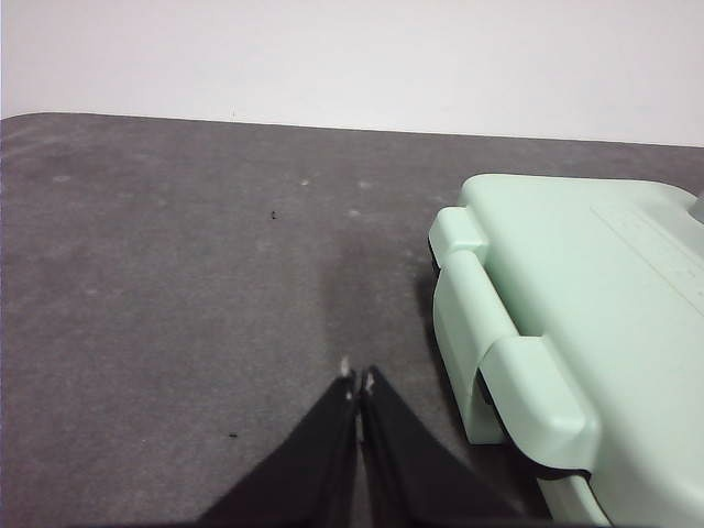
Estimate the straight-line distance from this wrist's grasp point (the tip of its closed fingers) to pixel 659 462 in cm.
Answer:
9.9

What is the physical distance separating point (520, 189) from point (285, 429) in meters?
0.21

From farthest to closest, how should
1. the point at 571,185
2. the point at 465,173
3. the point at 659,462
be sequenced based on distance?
1. the point at 465,173
2. the point at 571,185
3. the point at 659,462

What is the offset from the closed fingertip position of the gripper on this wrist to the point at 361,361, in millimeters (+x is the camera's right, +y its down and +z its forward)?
(0, 29, 179)

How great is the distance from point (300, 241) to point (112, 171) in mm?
226

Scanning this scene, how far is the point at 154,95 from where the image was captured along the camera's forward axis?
0.64 meters

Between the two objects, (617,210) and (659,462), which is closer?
(659,462)

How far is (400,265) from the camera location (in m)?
0.40

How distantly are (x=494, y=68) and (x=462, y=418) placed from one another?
546mm

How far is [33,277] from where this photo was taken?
1.122 ft

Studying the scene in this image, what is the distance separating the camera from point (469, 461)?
0.816 feet

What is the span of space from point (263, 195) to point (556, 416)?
1.222 feet

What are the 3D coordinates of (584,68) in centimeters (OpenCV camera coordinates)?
(30.4, -26.6, 68.1)

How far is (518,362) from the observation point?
0.647 ft

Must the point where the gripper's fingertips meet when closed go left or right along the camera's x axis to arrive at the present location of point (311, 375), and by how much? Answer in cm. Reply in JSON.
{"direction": "left", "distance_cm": 2.9}

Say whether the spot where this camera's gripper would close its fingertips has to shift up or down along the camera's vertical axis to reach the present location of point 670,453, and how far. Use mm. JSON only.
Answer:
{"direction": "down", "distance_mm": 28}

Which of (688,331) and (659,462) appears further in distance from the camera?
(688,331)

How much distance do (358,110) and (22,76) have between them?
1.365ft

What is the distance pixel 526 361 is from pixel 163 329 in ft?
0.72

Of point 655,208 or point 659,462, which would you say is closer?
point 659,462

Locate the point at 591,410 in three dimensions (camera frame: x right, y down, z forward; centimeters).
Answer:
(8.0, 5.1, 17.4)

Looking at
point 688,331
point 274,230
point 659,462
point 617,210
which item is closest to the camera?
point 659,462

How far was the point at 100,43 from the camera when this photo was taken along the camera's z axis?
600 millimetres

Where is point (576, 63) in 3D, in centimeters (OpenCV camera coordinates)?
(29.1, -27.1, 67.6)

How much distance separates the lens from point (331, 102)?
670 millimetres

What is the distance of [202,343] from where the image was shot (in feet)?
0.99

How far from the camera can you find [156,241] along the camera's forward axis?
0.40 metres
